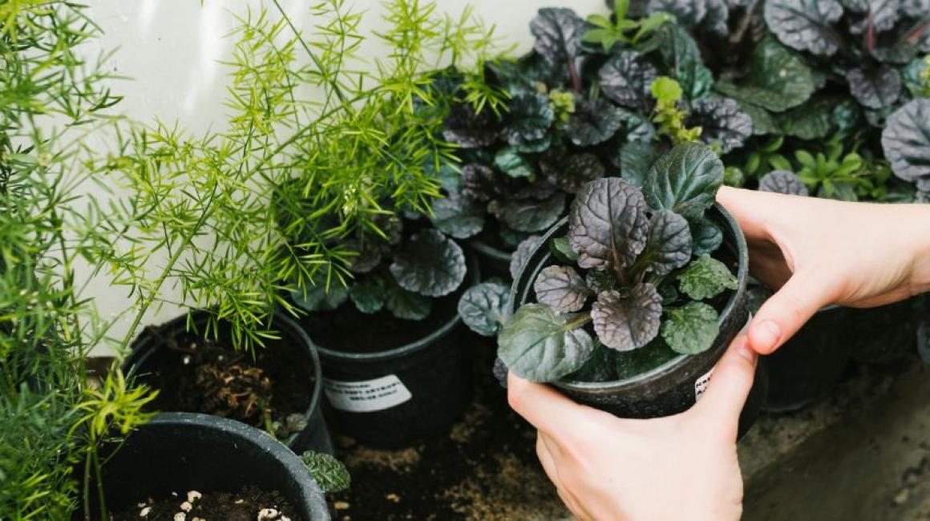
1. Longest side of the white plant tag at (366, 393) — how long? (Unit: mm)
64
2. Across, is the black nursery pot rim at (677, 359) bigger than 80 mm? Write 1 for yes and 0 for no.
1
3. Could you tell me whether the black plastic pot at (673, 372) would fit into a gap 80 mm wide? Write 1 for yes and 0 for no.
0
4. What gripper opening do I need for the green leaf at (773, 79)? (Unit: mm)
57
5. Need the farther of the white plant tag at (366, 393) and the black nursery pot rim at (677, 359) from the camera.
white plant tag
